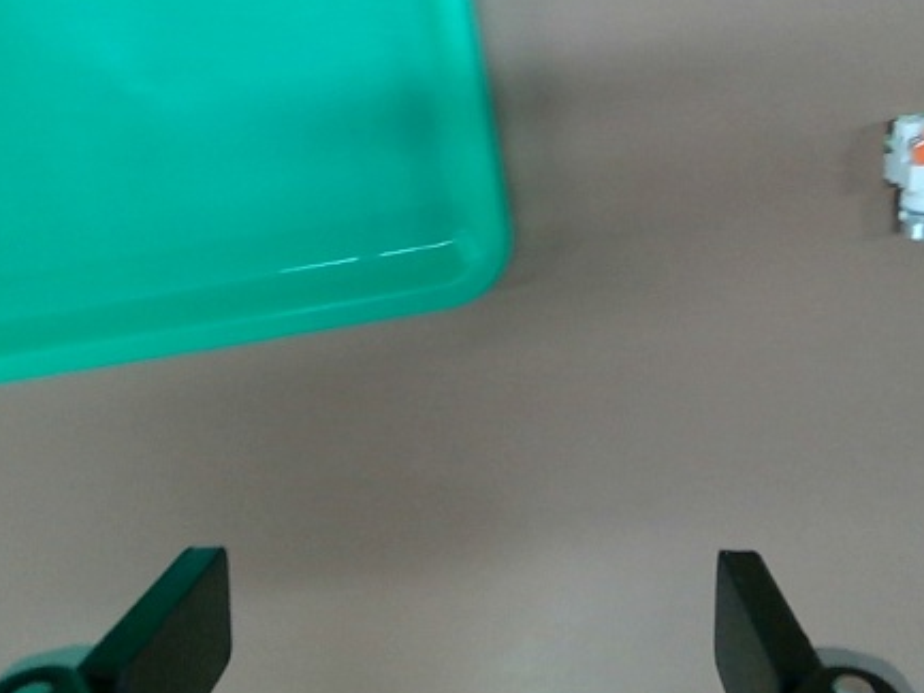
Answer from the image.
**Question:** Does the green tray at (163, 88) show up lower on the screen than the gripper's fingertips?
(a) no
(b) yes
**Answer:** a

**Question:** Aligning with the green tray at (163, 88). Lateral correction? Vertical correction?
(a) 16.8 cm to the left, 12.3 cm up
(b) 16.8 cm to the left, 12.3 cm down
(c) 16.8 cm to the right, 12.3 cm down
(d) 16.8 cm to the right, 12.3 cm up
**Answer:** a

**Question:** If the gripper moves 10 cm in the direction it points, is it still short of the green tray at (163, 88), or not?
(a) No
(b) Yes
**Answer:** b

